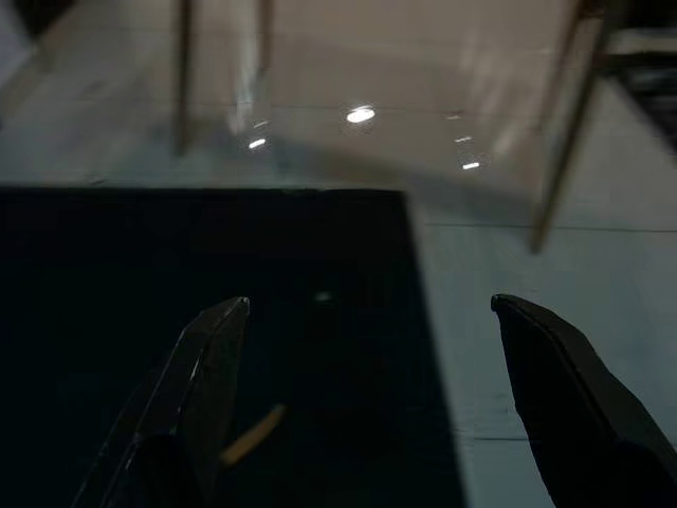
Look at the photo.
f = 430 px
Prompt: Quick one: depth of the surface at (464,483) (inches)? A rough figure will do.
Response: roughly 31 in

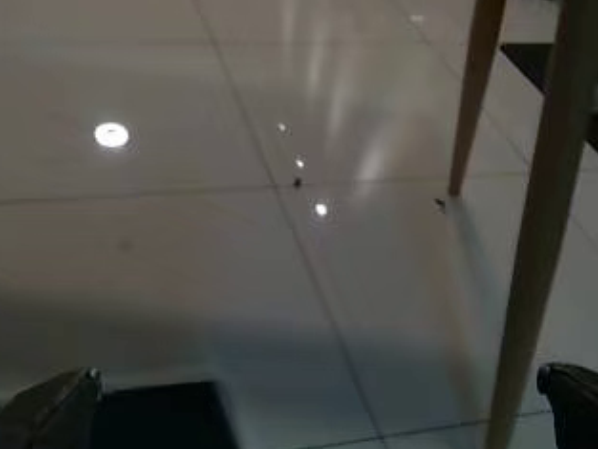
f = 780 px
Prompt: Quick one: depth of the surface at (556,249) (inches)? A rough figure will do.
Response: roughly 33 in

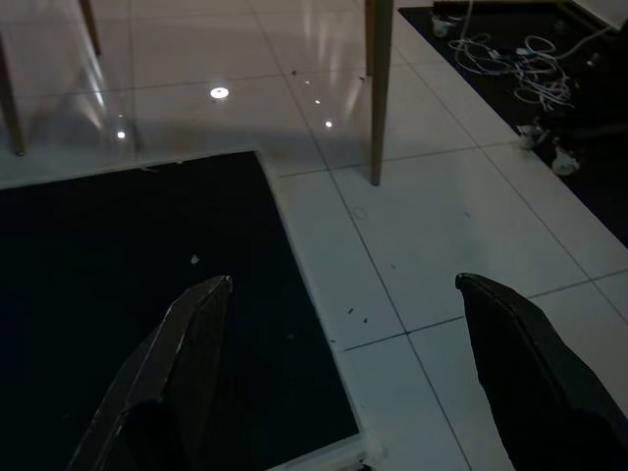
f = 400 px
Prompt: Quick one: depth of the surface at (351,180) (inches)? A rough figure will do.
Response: roughly 49 in

